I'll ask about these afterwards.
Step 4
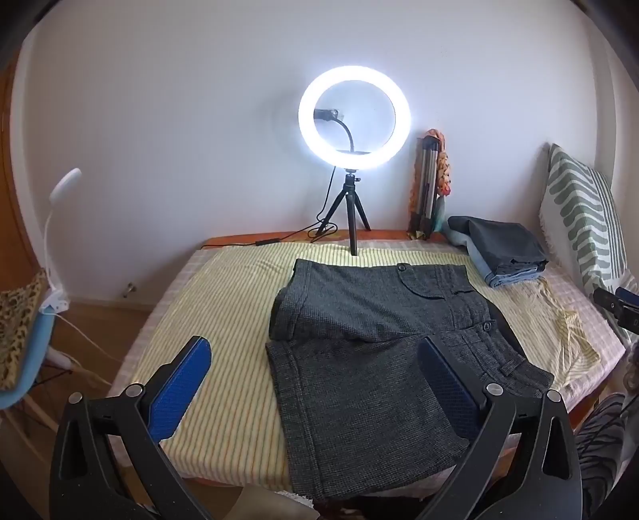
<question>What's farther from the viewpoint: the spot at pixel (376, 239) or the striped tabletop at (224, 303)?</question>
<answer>The spot at pixel (376, 239).</answer>
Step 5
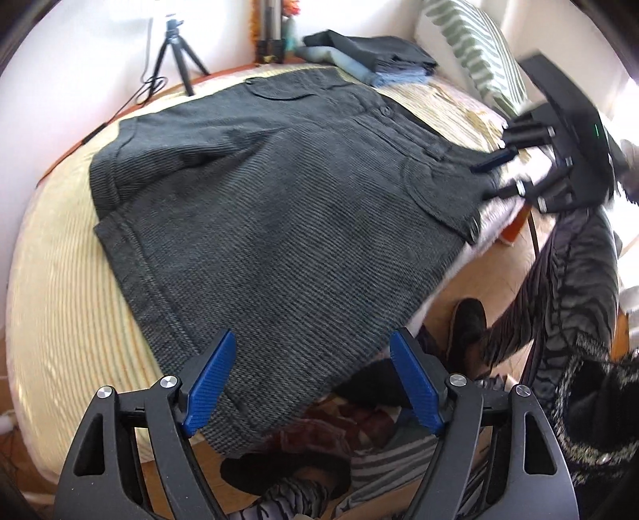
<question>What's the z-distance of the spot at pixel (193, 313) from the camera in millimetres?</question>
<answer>153 mm.</answer>
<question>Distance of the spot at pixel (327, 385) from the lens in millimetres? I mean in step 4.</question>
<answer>301 mm.</answer>
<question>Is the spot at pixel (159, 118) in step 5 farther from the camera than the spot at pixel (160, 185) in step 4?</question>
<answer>No.</answer>
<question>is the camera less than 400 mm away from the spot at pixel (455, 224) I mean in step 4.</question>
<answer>No.</answer>
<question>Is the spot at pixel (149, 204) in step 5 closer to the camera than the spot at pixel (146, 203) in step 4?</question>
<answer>Yes.</answer>
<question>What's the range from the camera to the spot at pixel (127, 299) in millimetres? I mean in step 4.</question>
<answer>910 mm.</answer>
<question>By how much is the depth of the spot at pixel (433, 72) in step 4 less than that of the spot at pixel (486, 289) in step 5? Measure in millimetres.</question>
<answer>152 mm.</answer>
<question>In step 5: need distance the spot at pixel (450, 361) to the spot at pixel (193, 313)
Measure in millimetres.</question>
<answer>539 mm.</answer>
